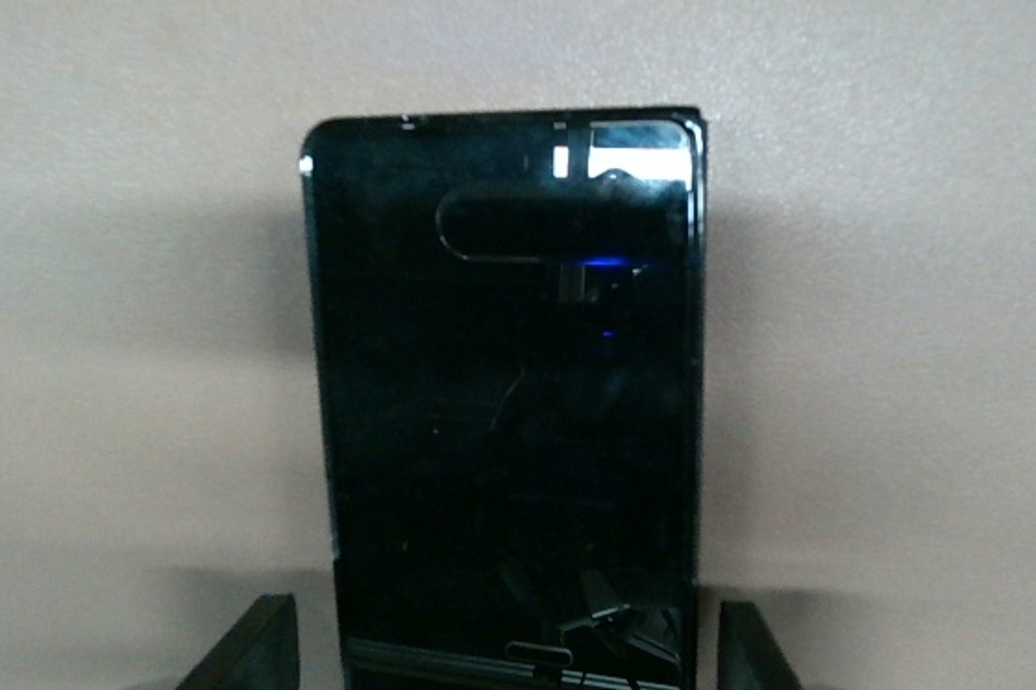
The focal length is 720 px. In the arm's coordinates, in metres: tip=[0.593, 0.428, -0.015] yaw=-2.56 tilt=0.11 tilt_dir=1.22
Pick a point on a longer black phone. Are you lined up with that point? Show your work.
Longer black phone: pixel (509, 444)
Spot straight below the gripper: (514, 614)
Offset right in the picture ≈ 0.005 m
Offset up in the picture ≈ 0.051 m
Picture right, in the arm's axes = (cos(yaw), sin(yaw)) = (cos(-2.56), sin(-2.56)) = (-0.836, -0.549)
Picture up, in the arm's axes = (-sin(yaw), cos(yaw)) = (0.549, -0.836)
Move = offset right · picture right + offset up · picture up = 0.005 · (-0.836, -0.549) + 0.051 · (0.549, -0.836) = (0.024, -0.045) m
New position = tip + move = (0.593, 0.428) + (0.024, -0.045) = (0.617, 0.383) m
Length of the move = √(0.024² + (-0.045)²) = 0.051 m
Lined up (within 0.02 m)? 0.051 ≥ 0.02, so no
